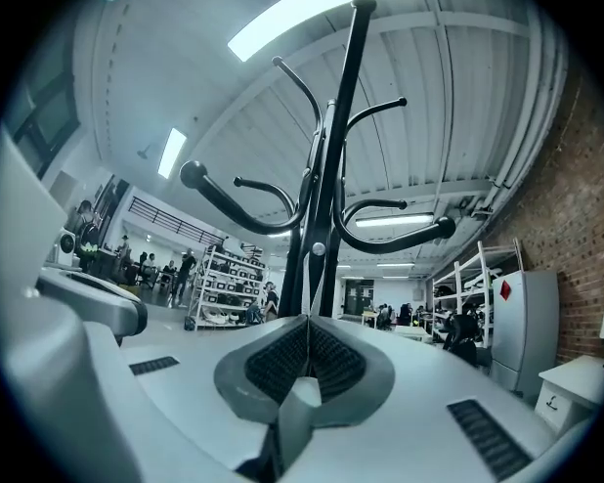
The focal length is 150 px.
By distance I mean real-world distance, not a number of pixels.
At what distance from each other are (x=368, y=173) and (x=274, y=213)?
2.167 meters

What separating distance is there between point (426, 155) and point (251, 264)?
186.78 inches

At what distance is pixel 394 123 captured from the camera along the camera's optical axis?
109.0cm

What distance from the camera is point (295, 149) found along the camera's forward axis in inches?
65.73

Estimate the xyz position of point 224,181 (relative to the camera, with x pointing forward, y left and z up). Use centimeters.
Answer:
(242.1, 141.8, 109.3)

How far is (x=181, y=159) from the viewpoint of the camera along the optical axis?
189.5 cm

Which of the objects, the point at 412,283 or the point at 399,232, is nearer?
the point at 399,232

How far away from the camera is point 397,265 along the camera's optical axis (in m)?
4.116

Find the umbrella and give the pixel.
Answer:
(300, 395)

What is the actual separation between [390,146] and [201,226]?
5830mm

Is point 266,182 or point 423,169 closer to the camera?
point 423,169

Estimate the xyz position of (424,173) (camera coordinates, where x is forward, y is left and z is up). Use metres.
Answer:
(1.514, -1.630, 0.919)

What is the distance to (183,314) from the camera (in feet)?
10.689

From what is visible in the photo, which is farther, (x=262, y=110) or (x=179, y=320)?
(x=179, y=320)

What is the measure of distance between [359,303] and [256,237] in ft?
14.892

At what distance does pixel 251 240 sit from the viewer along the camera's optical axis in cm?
458.9

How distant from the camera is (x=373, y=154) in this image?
4.975 feet

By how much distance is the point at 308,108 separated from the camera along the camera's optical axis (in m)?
1.165
